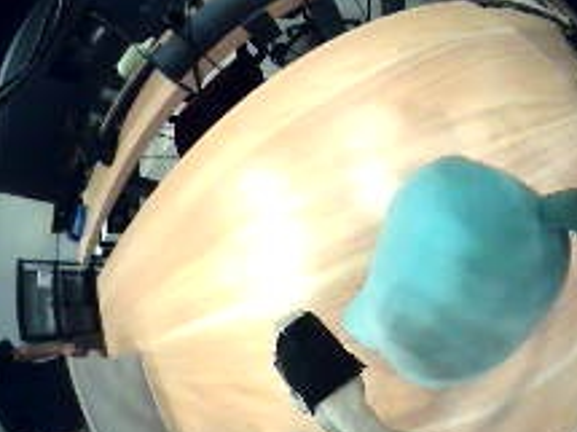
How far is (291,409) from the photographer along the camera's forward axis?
5.87 inches

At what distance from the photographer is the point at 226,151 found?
0.878 feet

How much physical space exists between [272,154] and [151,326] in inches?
14.54

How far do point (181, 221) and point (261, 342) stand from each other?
215 millimetres

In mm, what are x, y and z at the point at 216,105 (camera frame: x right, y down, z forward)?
(-291, -460, 762)

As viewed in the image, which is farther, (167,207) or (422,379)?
(167,207)

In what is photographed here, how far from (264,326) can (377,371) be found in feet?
0.384

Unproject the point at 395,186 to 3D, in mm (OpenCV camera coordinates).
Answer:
(88, -27, 156)

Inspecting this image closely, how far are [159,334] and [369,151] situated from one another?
0.415m

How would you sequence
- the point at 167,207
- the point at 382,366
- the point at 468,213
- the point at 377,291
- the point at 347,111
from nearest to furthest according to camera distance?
the point at 468,213 → the point at 377,291 → the point at 382,366 → the point at 347,111 → the point at 167,207

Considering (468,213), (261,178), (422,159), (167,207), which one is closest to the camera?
(468,213)

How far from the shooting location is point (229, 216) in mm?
239

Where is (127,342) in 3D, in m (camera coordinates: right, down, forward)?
(-0.412, 0.300, 0.354)

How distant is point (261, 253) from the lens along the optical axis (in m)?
0.206

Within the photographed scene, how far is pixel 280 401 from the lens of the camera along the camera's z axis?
0.514ft

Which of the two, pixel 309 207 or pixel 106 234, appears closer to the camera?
pixel 309 207

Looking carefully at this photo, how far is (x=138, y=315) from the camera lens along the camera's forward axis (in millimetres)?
331

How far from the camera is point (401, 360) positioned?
74 millimetres

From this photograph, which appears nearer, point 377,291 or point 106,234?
point 377,291

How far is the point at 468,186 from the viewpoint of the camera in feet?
0.223

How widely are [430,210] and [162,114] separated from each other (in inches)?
15.54

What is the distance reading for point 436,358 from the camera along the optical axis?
62 millimetres

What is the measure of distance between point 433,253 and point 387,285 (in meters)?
0.025
